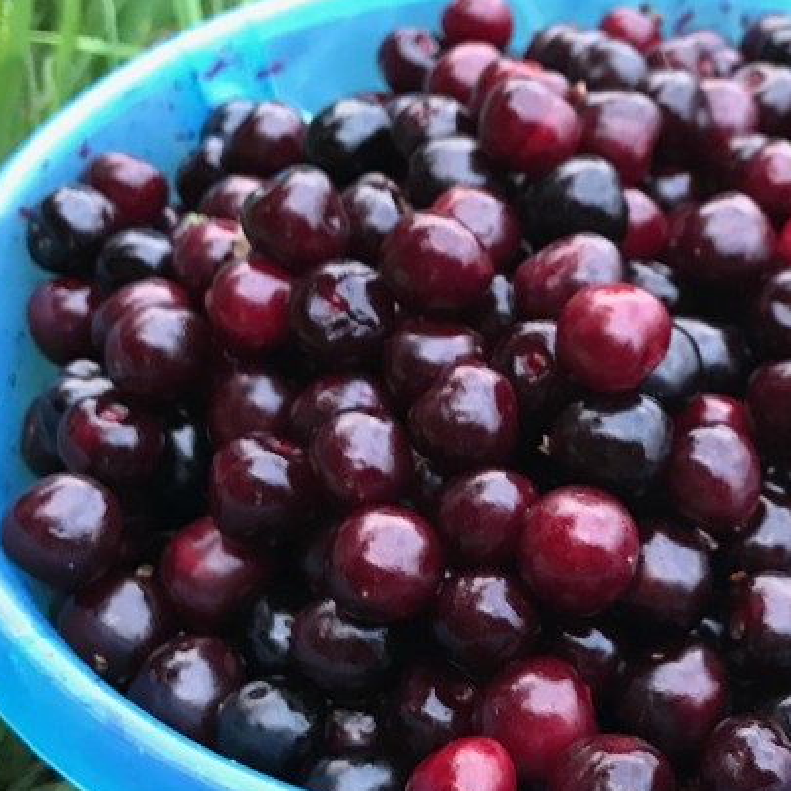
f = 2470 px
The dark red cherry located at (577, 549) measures 2 centimeters across.
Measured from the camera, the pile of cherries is 36 centimeters away.
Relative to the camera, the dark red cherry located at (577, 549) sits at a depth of 35 centimeters.
